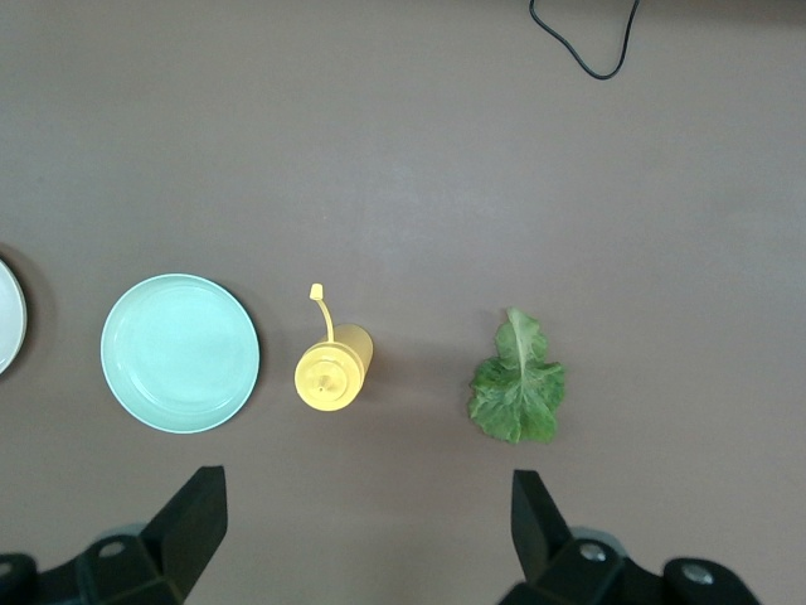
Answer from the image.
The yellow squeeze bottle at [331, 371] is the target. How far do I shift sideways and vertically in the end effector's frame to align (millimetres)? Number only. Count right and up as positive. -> [-54, -33]
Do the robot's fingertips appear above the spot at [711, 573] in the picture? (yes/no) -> Yes.
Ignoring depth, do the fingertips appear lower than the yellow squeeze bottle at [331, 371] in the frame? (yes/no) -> Yes.
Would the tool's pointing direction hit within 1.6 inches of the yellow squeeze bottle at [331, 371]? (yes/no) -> No.
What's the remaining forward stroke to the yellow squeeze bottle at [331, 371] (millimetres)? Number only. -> 280
